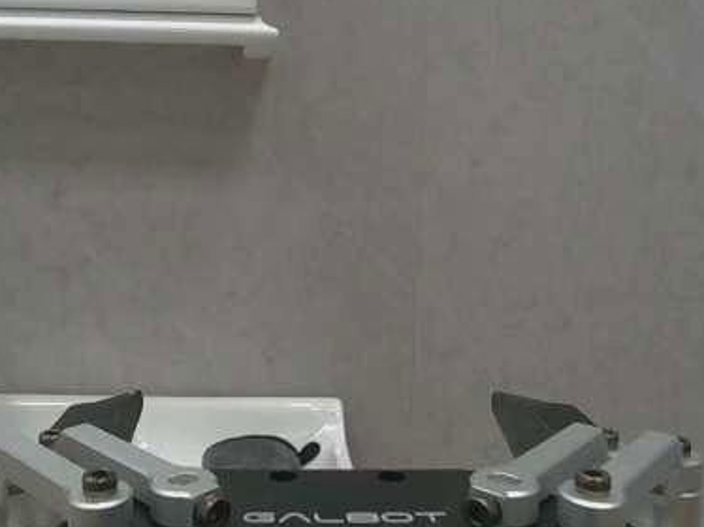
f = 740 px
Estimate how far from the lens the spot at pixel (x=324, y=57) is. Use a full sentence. The spot at pixel (x=324, y=57) is at a depth of 30.4 inches.
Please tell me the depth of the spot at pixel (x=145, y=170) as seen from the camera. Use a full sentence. The camera is separated from the spot at pixel (x=145, y=170) by 30.0 inches.
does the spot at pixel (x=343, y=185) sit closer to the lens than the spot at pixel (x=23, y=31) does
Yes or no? No.
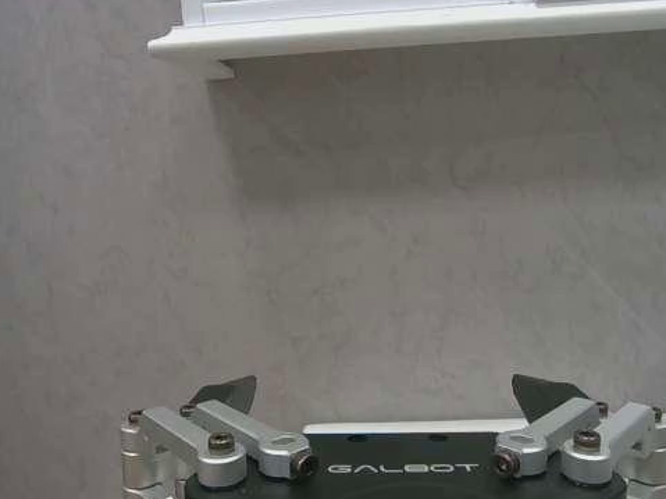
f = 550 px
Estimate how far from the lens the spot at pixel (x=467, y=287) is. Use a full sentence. The spot at pixel (x=467, y=287) is at a depth of 15.1 inches.
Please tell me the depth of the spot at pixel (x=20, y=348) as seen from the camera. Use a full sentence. The camera is separated from the spot at pixel (x=20, y=348) by 16.8 inches.
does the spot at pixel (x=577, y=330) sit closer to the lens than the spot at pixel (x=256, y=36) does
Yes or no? No.
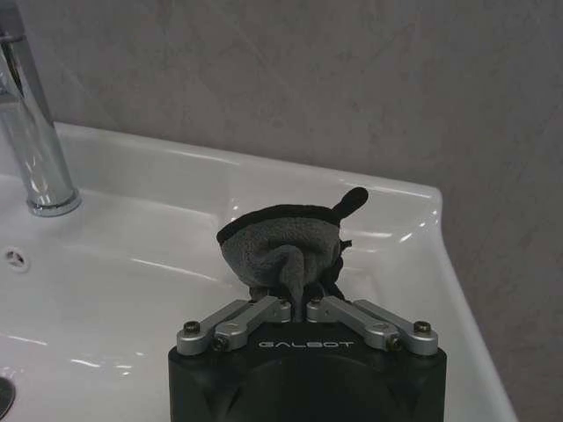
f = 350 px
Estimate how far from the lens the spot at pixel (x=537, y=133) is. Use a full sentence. The spot at pixel (x=537, y=133) is at a depth of 13.2 inches.
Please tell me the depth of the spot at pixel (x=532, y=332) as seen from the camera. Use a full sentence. The camera is separated from the spot at pixel (x=532, y=332) by 18.4 inches.
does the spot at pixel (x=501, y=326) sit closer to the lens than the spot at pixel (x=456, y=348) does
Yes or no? No.
